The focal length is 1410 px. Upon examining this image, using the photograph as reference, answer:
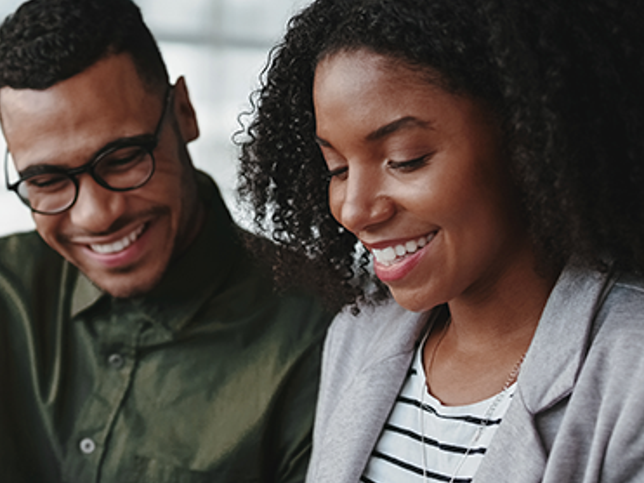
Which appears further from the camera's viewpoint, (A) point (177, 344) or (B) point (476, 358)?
(A) point (177, 344)

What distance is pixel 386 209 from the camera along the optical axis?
1163 mm

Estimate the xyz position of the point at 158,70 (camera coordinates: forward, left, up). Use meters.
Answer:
(1.55, 0.18, 0.19)

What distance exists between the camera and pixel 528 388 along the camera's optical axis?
1153 millimetres

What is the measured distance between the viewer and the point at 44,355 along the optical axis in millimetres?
1646

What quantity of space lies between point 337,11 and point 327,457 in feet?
1.37

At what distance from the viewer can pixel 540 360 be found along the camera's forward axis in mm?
1157

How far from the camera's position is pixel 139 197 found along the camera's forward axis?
152cm

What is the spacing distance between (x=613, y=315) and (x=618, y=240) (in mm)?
59

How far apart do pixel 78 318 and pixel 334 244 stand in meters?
0.38

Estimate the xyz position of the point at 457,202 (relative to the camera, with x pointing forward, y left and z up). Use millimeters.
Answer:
(1151, -106, 31)

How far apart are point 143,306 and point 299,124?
1.09 ft

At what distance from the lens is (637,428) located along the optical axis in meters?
1.08

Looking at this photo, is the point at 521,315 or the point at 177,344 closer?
the point at 521,315

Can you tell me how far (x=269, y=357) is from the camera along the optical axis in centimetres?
158

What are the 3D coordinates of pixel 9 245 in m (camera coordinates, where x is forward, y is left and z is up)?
(1.70, 0.38, 0.00)

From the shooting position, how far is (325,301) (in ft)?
4.79

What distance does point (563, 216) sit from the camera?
1.13 metres

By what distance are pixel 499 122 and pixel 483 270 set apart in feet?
0.43

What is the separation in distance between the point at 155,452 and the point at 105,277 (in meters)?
0.20

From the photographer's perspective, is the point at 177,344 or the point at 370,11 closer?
the point at 370,11
